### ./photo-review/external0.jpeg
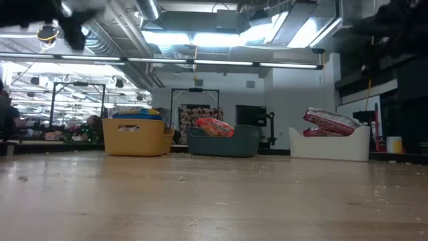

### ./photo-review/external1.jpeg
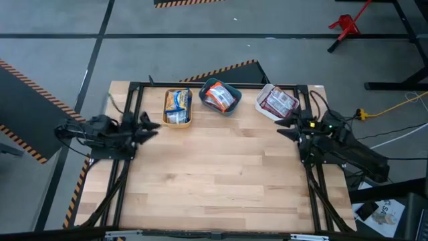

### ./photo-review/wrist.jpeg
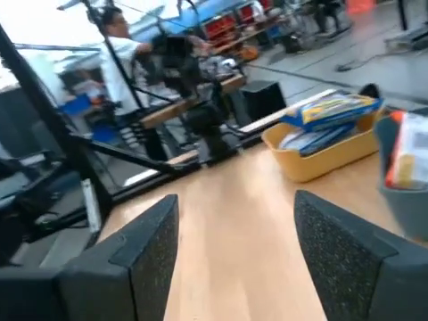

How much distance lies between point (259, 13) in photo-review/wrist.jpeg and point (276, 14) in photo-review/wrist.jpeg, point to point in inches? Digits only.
13.7

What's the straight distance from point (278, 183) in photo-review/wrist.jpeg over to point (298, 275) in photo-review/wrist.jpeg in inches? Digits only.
9.4

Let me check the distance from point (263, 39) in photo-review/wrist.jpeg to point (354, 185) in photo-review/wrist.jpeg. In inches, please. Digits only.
232.4

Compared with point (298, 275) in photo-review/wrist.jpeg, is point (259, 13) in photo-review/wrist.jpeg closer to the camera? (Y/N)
N.

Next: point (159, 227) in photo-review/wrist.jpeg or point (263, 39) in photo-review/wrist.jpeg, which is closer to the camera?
point (159, 227) in photo-review/wrist.jpeg

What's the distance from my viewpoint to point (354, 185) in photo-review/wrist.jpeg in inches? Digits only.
18.6

